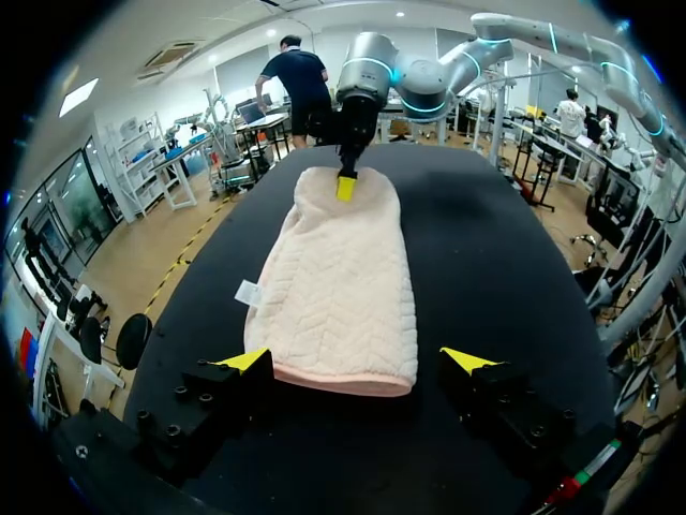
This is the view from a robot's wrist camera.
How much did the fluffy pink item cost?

Can't tell from the photo.

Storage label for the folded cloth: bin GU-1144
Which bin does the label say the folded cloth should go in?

The folded cloth should go in bin GU-1144.

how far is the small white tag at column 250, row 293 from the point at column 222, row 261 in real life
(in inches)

approx. 4.3 inches

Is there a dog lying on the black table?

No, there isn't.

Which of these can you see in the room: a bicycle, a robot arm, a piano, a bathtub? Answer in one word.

Arm

